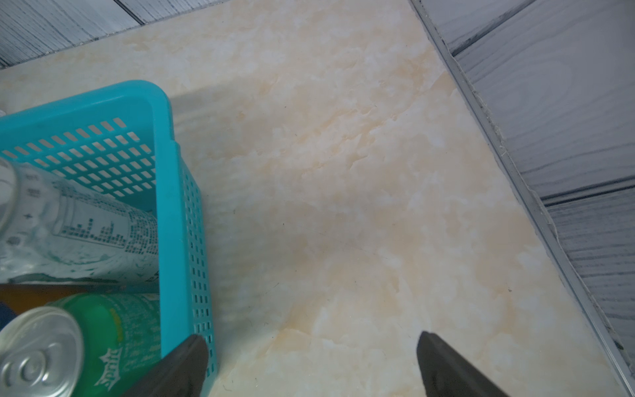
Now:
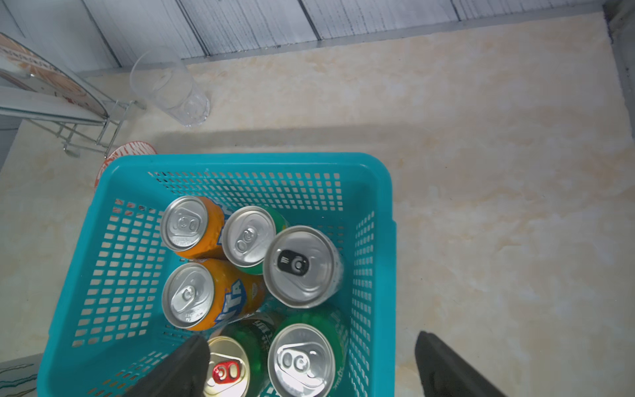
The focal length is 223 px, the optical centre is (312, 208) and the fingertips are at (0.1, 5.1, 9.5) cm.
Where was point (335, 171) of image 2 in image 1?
[111, 115]
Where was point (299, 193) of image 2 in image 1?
[102, 168]
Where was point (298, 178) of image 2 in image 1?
[74, 141]
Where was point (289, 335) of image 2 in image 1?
[19, 337]
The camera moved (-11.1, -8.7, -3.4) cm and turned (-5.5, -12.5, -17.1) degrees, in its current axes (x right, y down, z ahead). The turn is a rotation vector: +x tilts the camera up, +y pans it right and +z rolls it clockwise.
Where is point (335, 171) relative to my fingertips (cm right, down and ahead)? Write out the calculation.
Match in image 1: (111, 115)
Lens distortion: small
Without the rotation = (111, 115) rotated by (5.5, 12.5, 17.1) degrees = (211, 60)
Shift in x = 211 − 335 = -124 px
Pixels from centre = 211 − 312 = -101 px
Depth = (focal length × move right − pixels from centre × move ahead) ÷ shift = (223 × (-11.1) − (-101) × (-3.4)) ÷ (-124) = (-2475.3 − 343.4) ÷ (-124) = -2818.7 ÷ (-124) = 22.7 cm
Right of the camera ≈ 2.3 cm
Down from the camera ≈ -3.5 cm
Offset = (right, down, depth) − fingertips = (2.3, -3.5, 22.7) − (0.1, 5.1, 9.5) = (2.2, -8.6, 13.2) cm
Between the fingers? no
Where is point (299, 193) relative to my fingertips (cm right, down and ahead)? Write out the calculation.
Match in image 1: (102, 168)
Lens distortion: small
Without the rotation = (102, 168) rotated by (5.5, 12.5, 17.1) degrees = (194, 107)
Shift in x = 194 − 299 = -105 px
Pixels from centre = 194 − 312 = -118 px
Depth = (focal length × move right − pixels from centre × move ahead) ÷ shift = (223 × (-11.1) − (-118) × (-3.4)) ÷ (-105) = (-2475.3 − 401.2) ÷ (-105) = -2876.5 ÷ (-105) = 27.4 cm
Right of the camera ≈ -1.7 cm
Down from the camera ≈ -1.7 cm
Offset = (right, down, depth) − fingertips = (-1.7, -1.7, 27.4) − (0.1, 5.1, 9.5) = (-1.8, -6.8, 17.9) cm
Between the fingers? no
